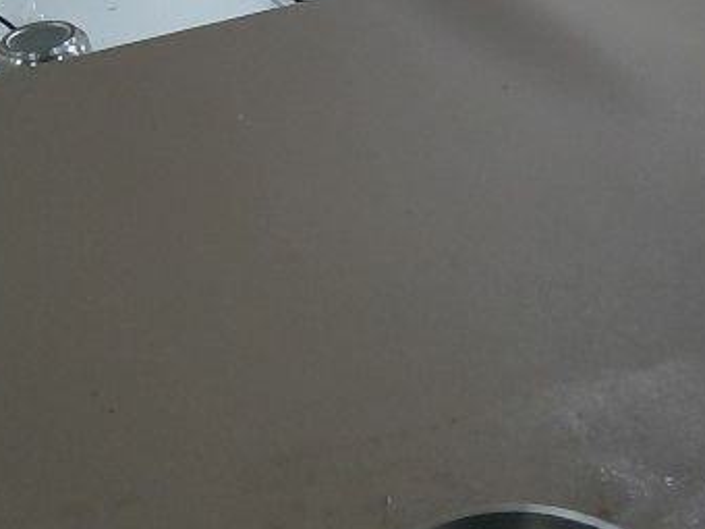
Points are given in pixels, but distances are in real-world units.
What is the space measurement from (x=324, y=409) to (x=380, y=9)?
0.27 m

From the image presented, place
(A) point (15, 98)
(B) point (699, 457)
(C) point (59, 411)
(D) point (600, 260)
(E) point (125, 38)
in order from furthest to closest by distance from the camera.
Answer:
(E) point (125, 38) > (A) point (15, 98) > (D) point (600, 260) > (C) point (59, 411) > (B) point (699, 457)

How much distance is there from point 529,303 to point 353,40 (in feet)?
0.69

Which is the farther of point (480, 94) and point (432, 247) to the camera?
point (480, 94)

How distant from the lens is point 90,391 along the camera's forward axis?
1.021 feet

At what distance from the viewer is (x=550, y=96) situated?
415mm

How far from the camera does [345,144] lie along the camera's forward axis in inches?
15.89

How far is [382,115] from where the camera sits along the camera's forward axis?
41.8 cm

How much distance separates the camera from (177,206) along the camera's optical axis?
0.38 m

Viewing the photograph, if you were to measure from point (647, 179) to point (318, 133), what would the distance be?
0.457ft

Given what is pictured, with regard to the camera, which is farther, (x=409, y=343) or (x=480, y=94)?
(x=480, y=94)

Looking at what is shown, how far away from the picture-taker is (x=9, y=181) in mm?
409

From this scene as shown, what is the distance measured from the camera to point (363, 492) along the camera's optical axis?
0.879 feet

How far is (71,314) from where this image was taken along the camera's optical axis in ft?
1.12

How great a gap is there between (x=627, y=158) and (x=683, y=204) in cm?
3.5

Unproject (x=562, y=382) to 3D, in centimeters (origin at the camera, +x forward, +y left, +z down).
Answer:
(28.8, -6.4, 3.6)

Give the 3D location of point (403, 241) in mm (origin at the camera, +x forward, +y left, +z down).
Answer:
(349, -18, -8)

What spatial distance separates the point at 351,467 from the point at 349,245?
0.10m

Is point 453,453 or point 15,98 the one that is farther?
point 15,98

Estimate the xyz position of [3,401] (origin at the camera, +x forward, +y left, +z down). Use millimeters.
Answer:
(313, 106, 42)

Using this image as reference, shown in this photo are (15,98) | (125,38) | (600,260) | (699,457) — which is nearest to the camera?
(699,457)

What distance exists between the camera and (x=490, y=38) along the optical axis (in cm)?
46.3

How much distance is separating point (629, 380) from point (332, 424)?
9.0cm
